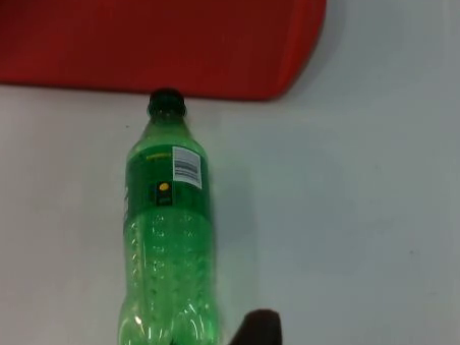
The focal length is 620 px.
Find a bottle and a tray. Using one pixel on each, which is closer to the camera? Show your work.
Bottle: at (167, 237), depth ~ 40.9 cm
Tray: at (147, 12), depth ~ 66.2 cm
Depths: 40.9 < 66.2
Closer: bottle
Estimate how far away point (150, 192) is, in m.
0.43
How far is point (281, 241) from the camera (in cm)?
47.4
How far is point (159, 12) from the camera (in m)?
0.66
